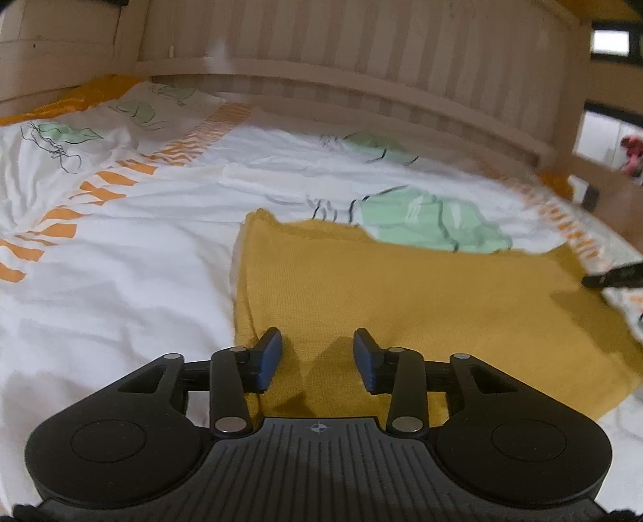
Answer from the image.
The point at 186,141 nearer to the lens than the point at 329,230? nope
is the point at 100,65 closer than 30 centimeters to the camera nope
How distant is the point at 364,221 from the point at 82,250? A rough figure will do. About 27 centimeters apart.
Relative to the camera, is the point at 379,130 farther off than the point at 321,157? yep
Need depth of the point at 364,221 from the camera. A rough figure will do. 31 centimeters.
